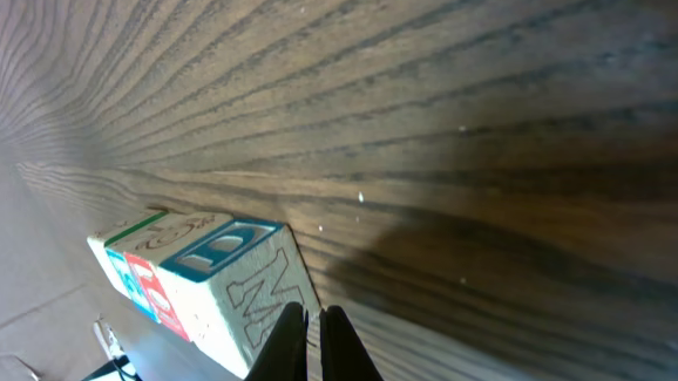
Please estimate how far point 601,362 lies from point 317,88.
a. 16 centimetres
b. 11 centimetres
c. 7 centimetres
c

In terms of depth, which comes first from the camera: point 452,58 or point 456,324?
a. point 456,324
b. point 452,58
b

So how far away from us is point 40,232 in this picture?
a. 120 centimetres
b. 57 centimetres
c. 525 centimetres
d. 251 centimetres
b

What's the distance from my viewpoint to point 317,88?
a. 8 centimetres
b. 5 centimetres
a

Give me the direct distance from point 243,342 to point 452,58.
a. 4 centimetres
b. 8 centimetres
b

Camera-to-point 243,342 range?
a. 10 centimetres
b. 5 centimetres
a

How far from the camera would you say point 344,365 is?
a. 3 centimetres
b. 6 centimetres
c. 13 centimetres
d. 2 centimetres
b

